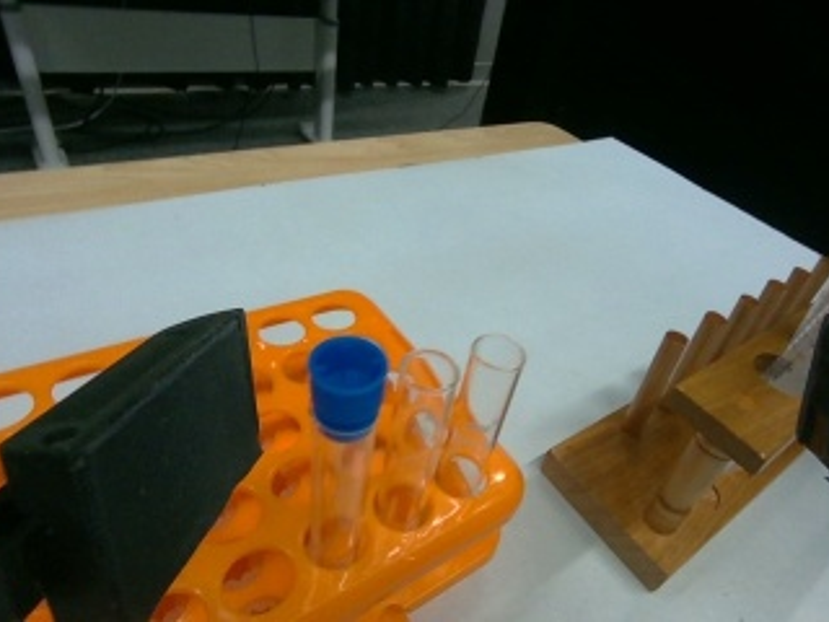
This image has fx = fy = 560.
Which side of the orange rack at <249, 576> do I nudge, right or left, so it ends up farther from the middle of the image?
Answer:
right
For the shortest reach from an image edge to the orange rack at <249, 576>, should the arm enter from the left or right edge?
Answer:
left
